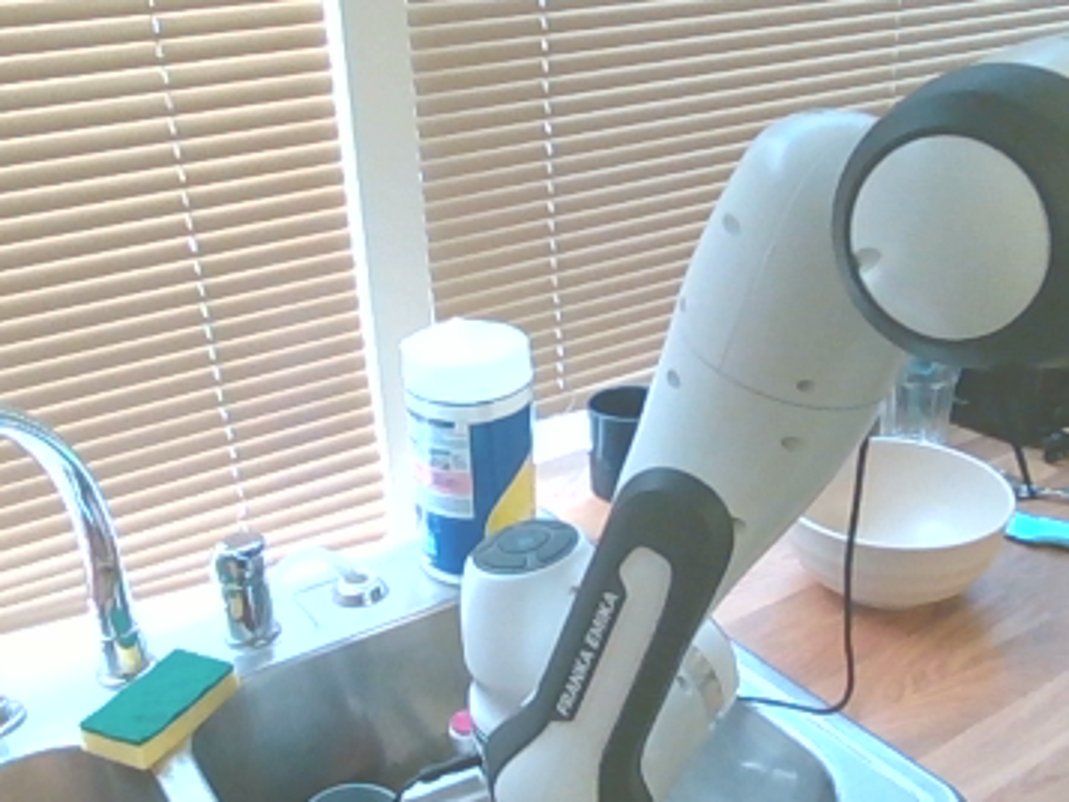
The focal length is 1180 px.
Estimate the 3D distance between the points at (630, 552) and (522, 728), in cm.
13.3
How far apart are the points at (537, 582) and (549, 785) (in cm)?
12.7
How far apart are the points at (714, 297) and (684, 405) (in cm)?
5.5
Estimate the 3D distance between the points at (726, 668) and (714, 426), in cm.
21.8
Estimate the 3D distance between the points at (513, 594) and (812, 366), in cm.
26.3
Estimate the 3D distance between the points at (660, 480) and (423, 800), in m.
0.348
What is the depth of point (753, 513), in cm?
55.7
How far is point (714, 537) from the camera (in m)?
0.550
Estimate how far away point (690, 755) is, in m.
0.674
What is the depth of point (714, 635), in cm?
71.5
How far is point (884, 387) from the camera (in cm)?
54.6
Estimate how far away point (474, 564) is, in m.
0.734
